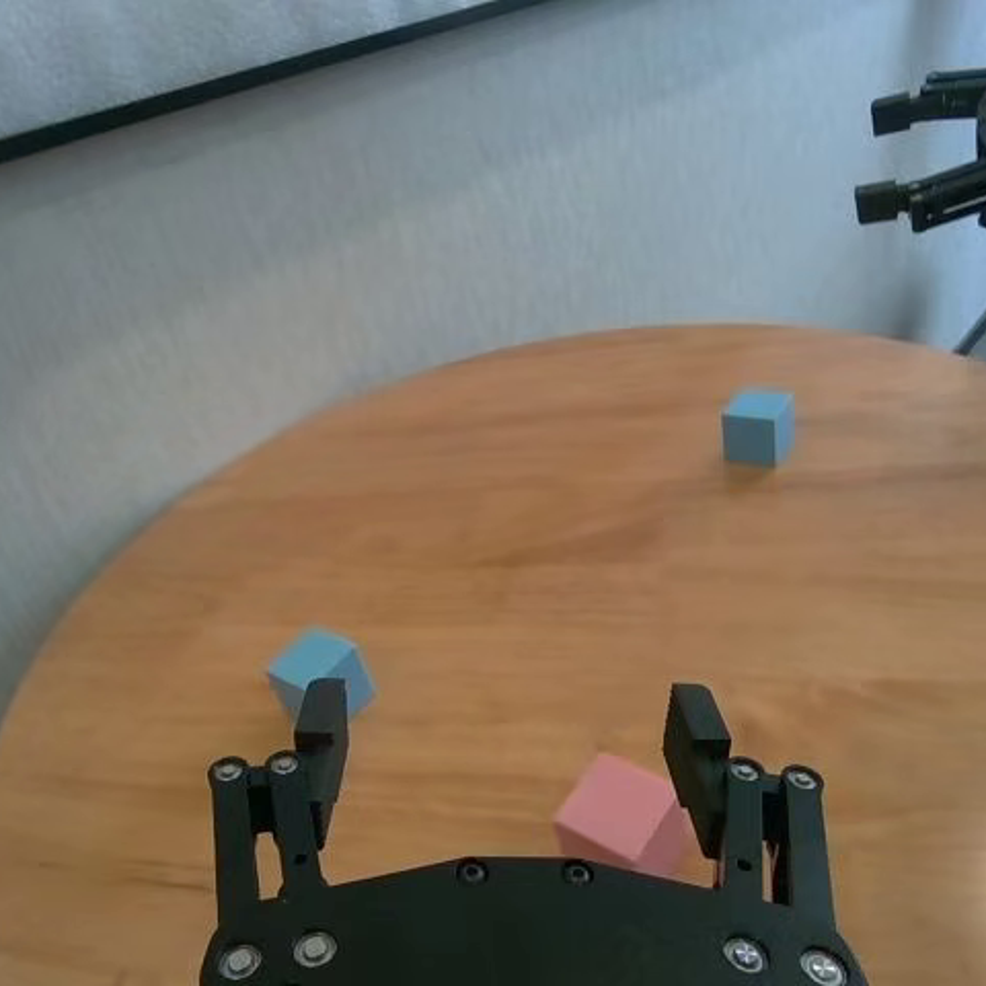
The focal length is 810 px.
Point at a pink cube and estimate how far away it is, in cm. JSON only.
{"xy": [623, 820], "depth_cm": 24.8}
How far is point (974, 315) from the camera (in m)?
1.980
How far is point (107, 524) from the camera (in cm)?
56.0
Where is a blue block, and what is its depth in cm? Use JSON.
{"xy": [761, 415], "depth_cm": 43.4}
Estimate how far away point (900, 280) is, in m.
1.571
